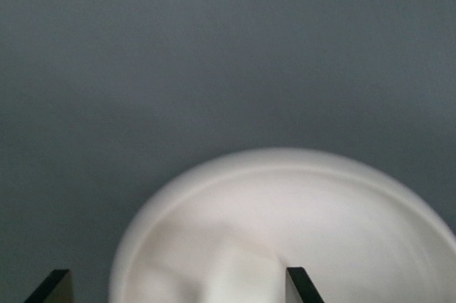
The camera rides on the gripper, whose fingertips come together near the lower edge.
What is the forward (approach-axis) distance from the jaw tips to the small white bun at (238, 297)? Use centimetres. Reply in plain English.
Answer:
The small white bun at (238, 297) lies ahead of the gripper tips, along the gripper axis, by 6.1cm.
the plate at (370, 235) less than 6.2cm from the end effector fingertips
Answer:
No.
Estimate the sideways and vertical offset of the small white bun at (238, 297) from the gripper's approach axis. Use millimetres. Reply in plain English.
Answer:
The alignment correction needed for the small white bun at (238, 297) in the gripper frame is 32mm to the right and 33mm down.
